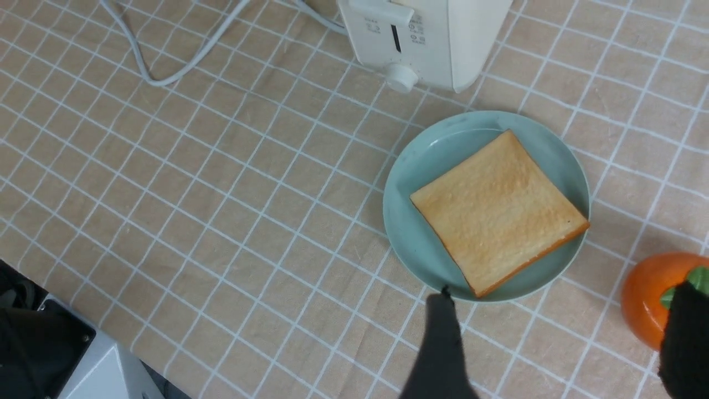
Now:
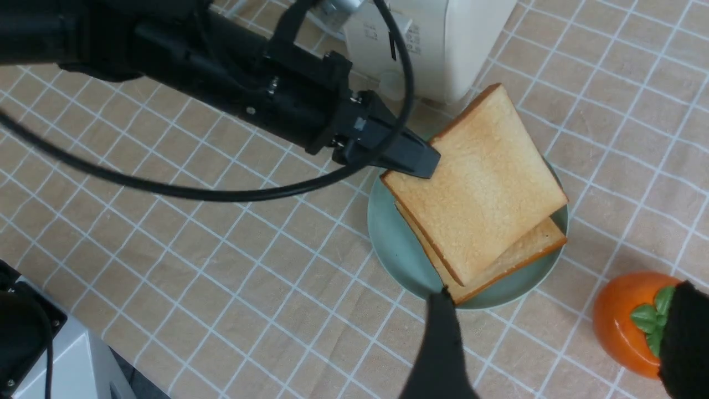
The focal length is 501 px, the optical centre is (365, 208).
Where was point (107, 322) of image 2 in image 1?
[135, 335]
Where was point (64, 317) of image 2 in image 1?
[93, 332]
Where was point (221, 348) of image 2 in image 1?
[247, 354]
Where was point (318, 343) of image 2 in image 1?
[343, 344]
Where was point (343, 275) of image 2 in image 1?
[362, 274]
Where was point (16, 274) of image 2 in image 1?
[44, 292]
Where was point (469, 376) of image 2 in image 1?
[498, 368]
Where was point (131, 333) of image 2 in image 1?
[159, 344]
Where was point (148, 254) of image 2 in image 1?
[169, 265]
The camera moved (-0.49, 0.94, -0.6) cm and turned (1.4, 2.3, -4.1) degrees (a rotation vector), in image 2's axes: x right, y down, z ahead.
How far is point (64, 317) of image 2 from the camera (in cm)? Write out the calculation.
Match in image 1: (93, 332)
Lens distortion: small
Without the rotation = (93, 332) rotated by (-1.4, -2.3, 4.1) degrees = (56, 327)
Parallax in y = 327 - 317 = 10 px
Pixels from centre = 327 - 208 = 119 px
Depth = (focal length × move down - pixels from centre × move ahead) / parallax = (501 × 0.94 - 119 × (-0.6)) / 10 = (470.94 - (-71.4)) / 10 = 542.34 / 10 = 54.2 cm
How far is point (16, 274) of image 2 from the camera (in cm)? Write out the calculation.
Match in image 1: (44, 292)
Lens distortion: small
Without the rotation = (44, 292) rotated by (-1.4, -2.3, 4.1) degrees = (8, 282)
Parallax in x = 8 - 16 = -8 px, too small to triangulate
Depth ≈ 56.8 cm
